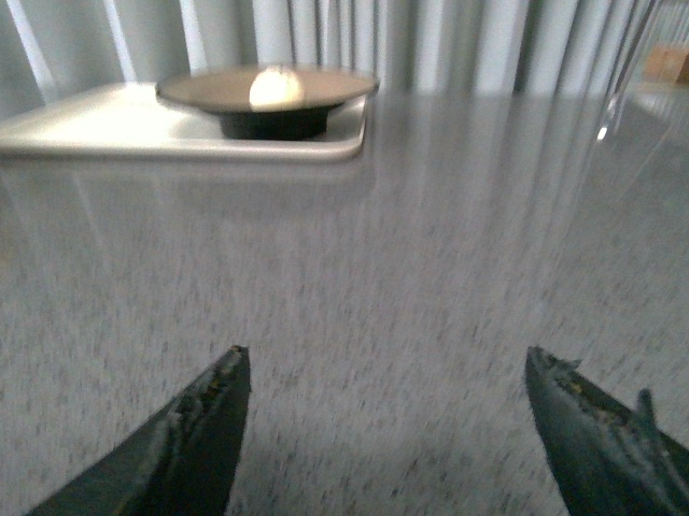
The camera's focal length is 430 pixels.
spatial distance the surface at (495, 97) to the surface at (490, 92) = 24 millimeters.
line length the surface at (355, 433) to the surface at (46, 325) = 157 millimeters.
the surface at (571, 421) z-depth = 82 millimeters.
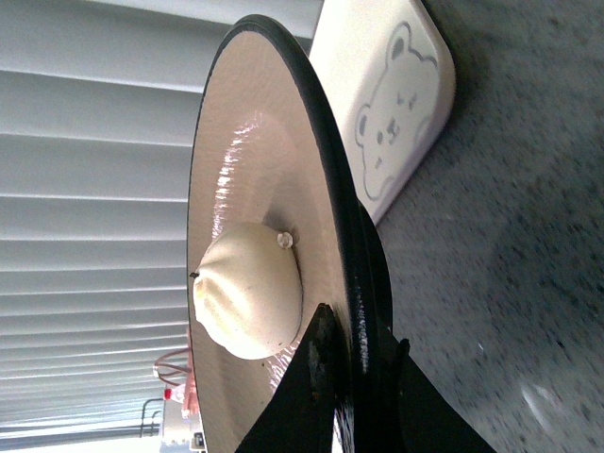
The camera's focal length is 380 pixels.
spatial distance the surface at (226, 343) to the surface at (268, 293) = 30 millimeters.
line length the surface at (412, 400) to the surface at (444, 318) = 151 millimeters.
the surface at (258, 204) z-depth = 198 millimeters.
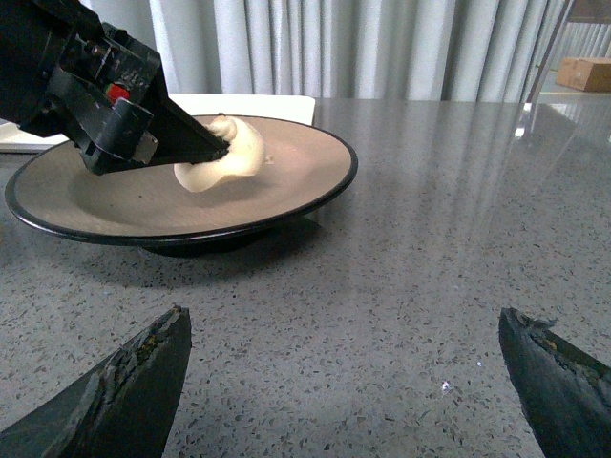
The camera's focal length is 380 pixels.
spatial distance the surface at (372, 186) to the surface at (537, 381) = 276 millimeters.
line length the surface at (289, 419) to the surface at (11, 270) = 200 millimeters.
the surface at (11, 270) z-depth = 232 millimeters.
